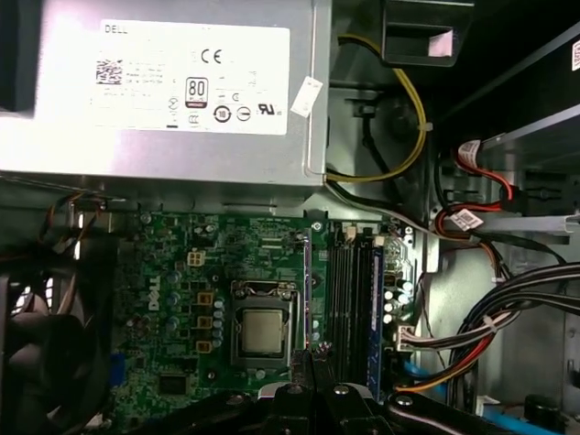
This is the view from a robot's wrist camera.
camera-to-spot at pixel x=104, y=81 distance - 14.0 cm
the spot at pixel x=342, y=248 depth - 28.1 cm
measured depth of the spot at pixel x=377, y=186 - 29.9 cm
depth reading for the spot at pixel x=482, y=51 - 21.9 cm
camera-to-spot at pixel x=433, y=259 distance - 29.4 cm
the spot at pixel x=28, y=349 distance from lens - 15.8 cm
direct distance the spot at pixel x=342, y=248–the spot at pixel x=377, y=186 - 6.1 cm
